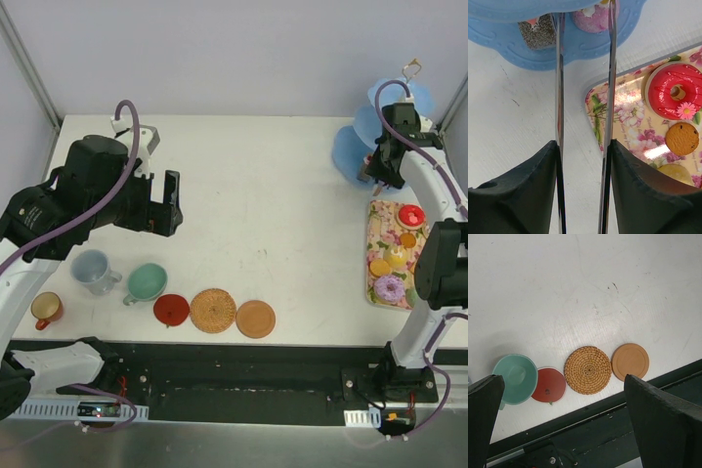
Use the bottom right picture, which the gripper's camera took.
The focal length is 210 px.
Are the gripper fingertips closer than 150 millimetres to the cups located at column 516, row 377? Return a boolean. false
